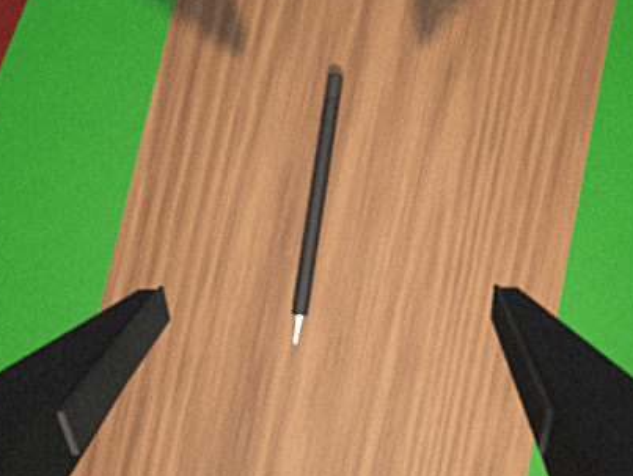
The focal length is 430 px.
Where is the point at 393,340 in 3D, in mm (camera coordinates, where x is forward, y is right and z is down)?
(225, 40, 51)

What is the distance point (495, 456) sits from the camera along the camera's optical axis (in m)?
0.226

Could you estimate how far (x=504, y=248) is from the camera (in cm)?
21.6

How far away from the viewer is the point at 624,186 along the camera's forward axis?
0.209m

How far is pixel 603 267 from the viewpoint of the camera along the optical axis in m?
0.214

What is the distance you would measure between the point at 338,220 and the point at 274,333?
0.065m

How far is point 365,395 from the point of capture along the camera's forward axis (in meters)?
0.228

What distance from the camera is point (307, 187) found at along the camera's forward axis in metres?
0.221

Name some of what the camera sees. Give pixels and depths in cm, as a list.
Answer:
- pen [316,201]: 21.3 cm

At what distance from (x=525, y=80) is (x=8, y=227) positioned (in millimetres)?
271

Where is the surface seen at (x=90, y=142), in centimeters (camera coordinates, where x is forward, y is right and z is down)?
(22.9, -11.1, -4.9)

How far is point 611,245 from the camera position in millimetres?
213

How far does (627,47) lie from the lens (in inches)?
7.96
